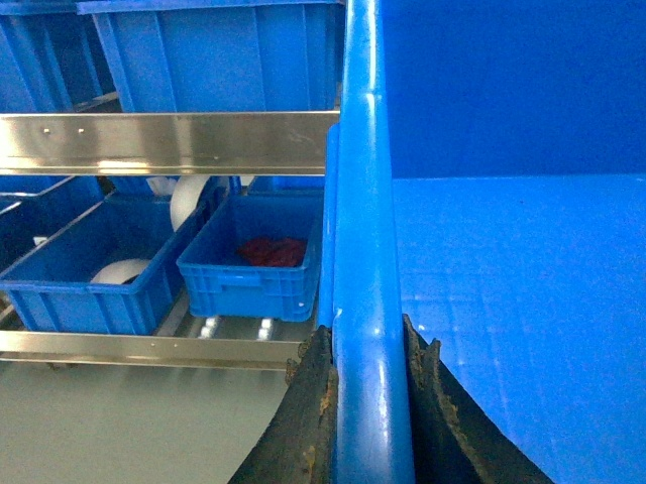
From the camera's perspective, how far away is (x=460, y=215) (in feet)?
0.975

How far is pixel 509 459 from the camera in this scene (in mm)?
62

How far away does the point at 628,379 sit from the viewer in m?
0.228

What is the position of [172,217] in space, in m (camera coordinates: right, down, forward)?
(-0.486, -0.094, 1.229)

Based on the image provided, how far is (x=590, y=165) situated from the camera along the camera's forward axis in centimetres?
30.8

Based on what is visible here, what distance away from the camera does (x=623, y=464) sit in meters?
0.200

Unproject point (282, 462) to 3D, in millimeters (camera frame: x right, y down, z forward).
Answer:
(-8, 33, 63)

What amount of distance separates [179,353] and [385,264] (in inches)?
37.76

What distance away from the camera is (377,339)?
0.290ft

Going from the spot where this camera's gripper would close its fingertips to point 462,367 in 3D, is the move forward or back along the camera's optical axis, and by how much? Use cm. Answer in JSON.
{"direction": "forward", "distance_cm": 13.9}

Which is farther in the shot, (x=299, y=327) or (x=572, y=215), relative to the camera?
(x=299, y=327)

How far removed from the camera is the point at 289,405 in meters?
0.072

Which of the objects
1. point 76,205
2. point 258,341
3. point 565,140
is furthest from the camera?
point 76,205

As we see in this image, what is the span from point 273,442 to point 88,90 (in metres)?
0.842

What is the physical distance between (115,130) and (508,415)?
1.806 ft

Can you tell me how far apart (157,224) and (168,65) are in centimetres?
79.4

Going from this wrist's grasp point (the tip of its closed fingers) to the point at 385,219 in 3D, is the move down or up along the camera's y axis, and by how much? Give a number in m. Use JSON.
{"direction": "up", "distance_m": 0.031}

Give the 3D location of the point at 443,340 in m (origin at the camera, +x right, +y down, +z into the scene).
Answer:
(0.067, 0.056, 0.244)

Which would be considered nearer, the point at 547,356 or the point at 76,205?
the point at 547,356

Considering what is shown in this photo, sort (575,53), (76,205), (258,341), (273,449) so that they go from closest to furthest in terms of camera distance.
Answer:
(273,449) → (575,53) → (258,341) → (76,205)

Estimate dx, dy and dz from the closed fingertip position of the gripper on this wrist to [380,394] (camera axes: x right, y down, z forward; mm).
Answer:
(1, 7, -19)

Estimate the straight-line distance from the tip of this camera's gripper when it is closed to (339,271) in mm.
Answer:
18

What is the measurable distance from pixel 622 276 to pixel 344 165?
24.4cm

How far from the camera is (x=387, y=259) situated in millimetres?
103

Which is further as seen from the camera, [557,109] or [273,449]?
[557,109]

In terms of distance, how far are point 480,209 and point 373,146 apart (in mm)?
199

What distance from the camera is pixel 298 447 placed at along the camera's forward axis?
2.54 inches
